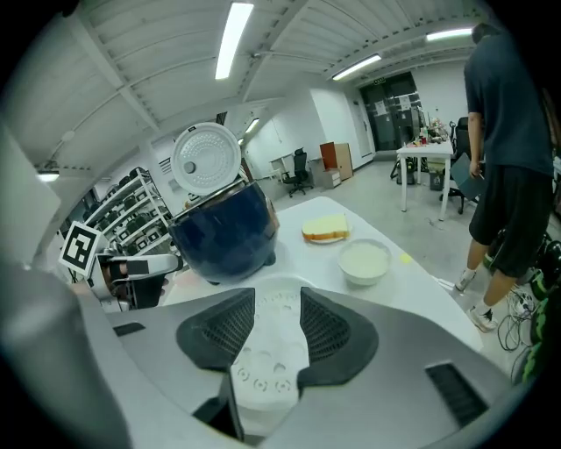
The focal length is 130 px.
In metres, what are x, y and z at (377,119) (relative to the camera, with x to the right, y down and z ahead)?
(3.062, -3.165, 2.888)

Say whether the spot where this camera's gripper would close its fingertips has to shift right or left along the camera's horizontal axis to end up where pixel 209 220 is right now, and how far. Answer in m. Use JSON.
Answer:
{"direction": "left", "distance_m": 0.121}

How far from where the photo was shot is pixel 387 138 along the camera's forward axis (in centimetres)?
299.6

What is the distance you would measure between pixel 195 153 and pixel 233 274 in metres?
0.437

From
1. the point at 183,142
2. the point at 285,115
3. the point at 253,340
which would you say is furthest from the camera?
the point at 285,115

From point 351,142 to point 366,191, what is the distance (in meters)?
1.946

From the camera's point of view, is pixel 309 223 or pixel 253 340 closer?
pixel 253 340

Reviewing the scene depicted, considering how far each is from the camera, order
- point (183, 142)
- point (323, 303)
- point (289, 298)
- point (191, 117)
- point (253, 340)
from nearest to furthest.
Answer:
point (323, 303) → point (253, 340) → point (289, 298) → point (183, 142) → point (191, 117)

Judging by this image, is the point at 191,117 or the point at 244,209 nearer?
the point at 244,209

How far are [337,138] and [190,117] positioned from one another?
11.391 feet

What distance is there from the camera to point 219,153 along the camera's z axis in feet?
1.395

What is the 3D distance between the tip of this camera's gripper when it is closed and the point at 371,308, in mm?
77

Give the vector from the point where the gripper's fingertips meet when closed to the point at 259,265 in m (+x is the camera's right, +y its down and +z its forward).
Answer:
(-0.041, 0.054, 0.210)

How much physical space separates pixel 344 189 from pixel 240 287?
2.760m

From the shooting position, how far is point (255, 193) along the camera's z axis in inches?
11.79

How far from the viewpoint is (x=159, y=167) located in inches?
83.74

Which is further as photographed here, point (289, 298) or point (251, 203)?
point (251, 203)

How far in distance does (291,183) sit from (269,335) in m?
3.522

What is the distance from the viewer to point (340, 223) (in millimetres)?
346

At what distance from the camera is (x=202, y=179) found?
0.439 m

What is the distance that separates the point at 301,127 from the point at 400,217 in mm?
3123

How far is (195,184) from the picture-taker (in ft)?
1.434

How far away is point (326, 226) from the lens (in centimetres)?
36.0

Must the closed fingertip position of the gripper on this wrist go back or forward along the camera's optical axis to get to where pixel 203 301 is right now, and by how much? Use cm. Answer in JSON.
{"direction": "back", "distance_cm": 3.4}

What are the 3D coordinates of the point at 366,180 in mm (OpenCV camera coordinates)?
(1958, -925, 2530)

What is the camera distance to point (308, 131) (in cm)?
291.7

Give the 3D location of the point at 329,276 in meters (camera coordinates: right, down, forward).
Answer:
(0.105, 0.113, 0.251)
